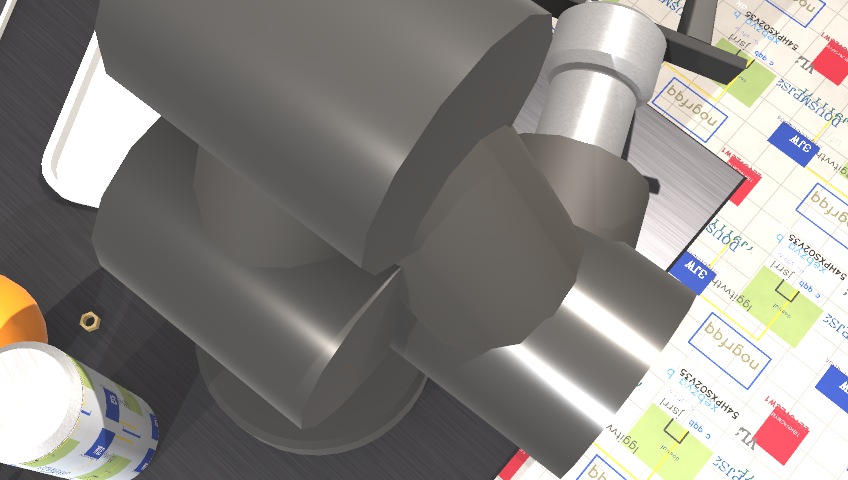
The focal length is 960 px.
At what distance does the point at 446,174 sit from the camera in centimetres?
31.3

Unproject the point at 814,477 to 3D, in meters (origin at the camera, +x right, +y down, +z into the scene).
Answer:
(0.464, 0.282, 1.139)

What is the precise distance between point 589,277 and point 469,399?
7.5 centimetres

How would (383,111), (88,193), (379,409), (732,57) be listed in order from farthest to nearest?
(88,193) > (379,409) > (732,57) > (383,111)

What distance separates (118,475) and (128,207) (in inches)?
8.05

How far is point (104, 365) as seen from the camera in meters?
0.552

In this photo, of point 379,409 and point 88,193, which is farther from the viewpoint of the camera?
point 88,193

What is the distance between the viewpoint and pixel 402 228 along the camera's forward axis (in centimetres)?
30.9

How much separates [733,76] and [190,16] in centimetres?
30.2

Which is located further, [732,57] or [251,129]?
[732,57]

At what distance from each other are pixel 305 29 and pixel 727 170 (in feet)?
1.284

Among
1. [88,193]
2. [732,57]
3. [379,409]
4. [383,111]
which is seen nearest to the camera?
[383,111]

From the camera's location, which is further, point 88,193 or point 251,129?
point 88,193

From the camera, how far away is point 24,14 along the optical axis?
62.6 centimetres

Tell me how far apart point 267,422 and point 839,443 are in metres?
0.881

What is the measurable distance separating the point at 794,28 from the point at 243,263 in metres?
1.185

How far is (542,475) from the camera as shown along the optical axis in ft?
3.738

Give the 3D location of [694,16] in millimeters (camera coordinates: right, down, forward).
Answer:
(134, -111, 475)

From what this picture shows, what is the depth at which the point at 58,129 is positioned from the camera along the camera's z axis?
1.921 ft

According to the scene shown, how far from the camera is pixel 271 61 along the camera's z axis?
0.889ft

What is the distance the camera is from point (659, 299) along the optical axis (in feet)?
1.277

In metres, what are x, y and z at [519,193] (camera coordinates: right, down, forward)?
(0.034, -0.017, 0.346)

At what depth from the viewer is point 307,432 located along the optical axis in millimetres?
505
